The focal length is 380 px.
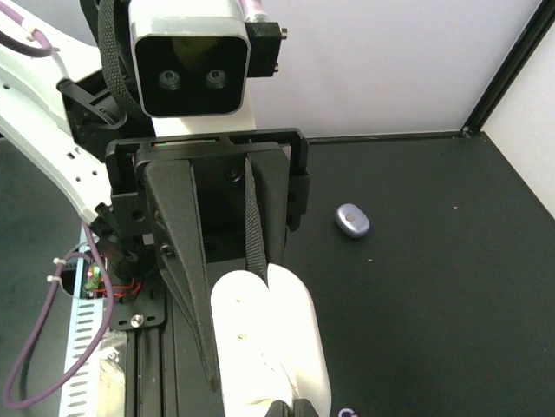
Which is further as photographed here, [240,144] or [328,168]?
[328,168]

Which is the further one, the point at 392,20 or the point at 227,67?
the point at 392,20

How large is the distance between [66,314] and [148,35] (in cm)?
47.1

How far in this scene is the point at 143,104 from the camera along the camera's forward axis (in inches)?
5.80

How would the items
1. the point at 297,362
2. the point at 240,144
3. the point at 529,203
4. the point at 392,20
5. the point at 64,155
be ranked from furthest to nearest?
the point at 529,203
the point at 392,20
the point at 64,155
the point at 240,144
the point at 297,362

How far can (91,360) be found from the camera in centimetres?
45.5

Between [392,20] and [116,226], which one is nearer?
[116,226]

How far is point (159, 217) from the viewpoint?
17.1cm

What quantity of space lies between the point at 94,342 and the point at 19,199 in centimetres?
29.9

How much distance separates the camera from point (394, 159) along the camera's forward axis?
0.764 metres

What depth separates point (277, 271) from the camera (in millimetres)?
149

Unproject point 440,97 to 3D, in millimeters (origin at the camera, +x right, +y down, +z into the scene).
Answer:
(364, -248, 835)

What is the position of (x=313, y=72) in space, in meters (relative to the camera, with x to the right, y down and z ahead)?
(0.069, -0.260, 0.720)

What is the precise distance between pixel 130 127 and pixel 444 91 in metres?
0.755

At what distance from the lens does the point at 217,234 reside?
0.634ft

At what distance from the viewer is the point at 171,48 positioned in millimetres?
133

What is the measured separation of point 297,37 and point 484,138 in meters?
0.498

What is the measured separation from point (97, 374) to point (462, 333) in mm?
492

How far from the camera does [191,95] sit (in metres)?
0.149

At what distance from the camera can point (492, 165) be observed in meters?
0.792

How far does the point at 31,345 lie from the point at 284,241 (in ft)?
1.464

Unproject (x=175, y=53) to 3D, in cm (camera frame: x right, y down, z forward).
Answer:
(-3.6, -5.5, 13.4)

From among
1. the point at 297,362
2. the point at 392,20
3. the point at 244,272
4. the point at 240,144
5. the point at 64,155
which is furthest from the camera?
the point at 392,20
